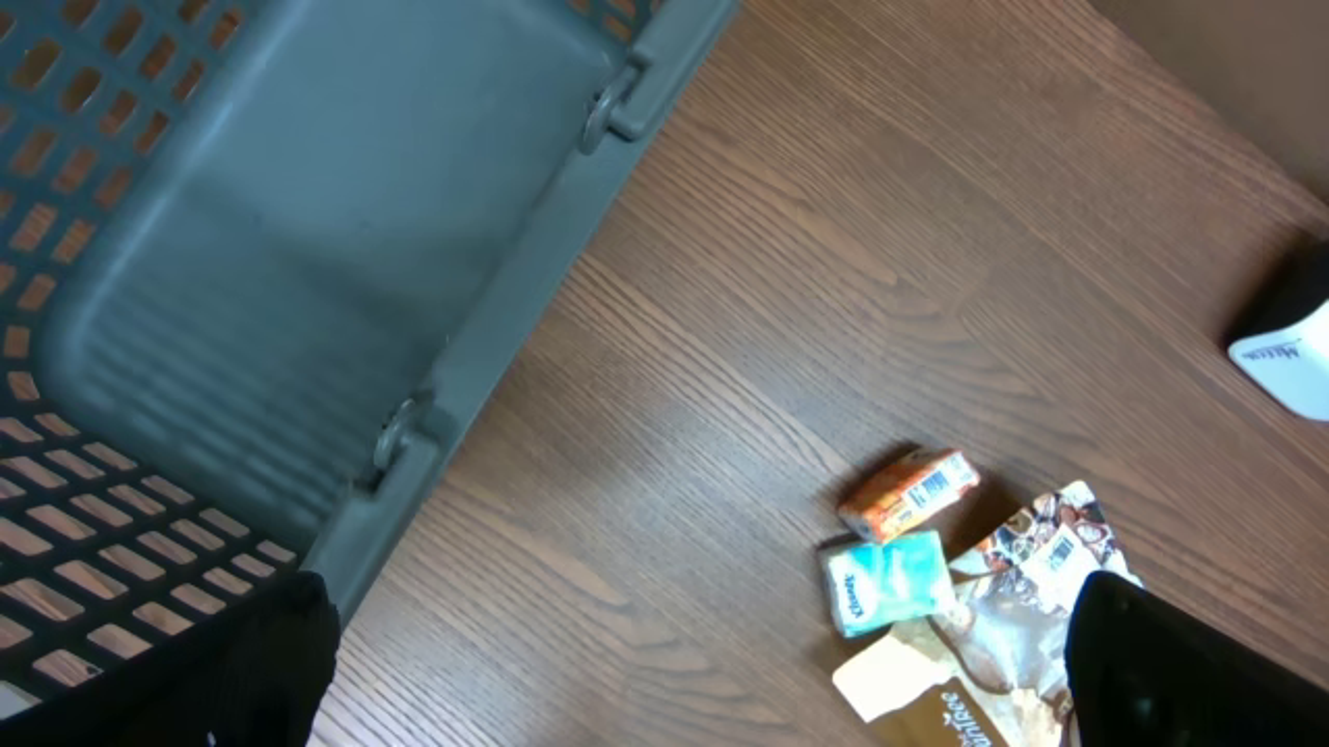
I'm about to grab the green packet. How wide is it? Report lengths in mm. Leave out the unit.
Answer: 48
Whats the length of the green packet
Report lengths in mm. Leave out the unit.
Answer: 76
